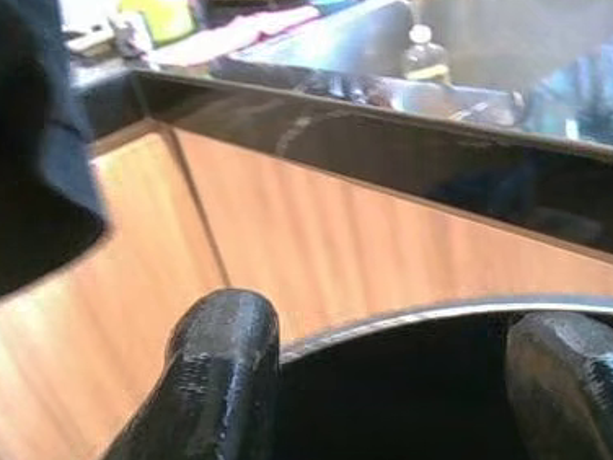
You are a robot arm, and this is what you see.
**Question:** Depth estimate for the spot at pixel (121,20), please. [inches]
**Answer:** around 46.6 inches

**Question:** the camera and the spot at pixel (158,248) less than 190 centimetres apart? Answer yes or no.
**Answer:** yes

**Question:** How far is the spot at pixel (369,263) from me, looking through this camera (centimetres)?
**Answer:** around 86.0 centimetres

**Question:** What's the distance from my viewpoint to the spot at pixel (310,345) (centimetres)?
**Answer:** around 23.0 centimetres

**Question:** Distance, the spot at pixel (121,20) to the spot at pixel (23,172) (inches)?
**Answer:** around 44.0 inches

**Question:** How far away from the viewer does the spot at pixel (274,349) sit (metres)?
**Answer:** around 0.090 metres

